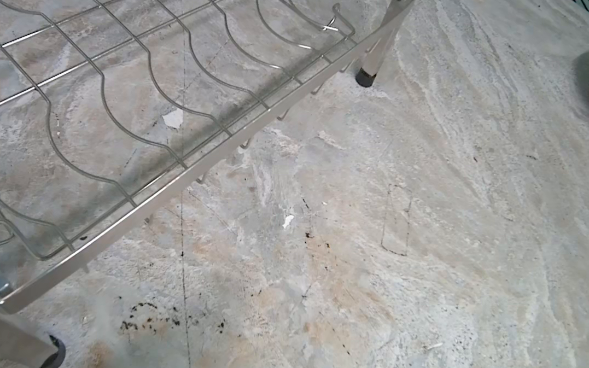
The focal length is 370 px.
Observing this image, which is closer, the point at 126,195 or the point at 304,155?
the point at 126,195

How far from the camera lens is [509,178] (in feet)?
1.08

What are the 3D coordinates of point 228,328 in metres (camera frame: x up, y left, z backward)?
(-0.078, 0.039, -0.206)

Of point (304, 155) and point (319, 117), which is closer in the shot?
point (304, 155)

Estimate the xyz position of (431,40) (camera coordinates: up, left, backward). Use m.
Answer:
(0.140, -0.141, -0.409)

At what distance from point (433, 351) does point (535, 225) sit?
0.473 feet

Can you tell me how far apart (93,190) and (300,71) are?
19.5 cm

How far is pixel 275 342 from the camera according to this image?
0.21 meters

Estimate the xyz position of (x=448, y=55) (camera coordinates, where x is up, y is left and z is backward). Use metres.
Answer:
(0.122, -0.155, -0.402)

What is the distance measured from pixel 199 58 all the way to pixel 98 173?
129 millimetres

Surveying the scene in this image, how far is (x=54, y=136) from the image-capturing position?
0.24 metres

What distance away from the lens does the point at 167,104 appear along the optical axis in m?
0.28

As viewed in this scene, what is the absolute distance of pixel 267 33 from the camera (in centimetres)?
34.6

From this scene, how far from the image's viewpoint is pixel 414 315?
242 millimetres

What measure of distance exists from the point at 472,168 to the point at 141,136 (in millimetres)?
267

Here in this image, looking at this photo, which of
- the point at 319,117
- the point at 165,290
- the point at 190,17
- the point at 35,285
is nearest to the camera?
the point at 35,285

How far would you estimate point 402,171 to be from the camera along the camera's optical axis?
30.2cm

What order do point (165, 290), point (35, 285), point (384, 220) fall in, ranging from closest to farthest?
point (35, 285)
point (165, 290)
point (384, 220)

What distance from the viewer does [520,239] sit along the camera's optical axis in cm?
29.9

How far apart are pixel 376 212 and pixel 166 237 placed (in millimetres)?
149

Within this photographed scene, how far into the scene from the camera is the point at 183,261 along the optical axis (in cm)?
21.8

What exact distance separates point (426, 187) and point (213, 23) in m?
0.23

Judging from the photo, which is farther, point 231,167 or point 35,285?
point 231,167
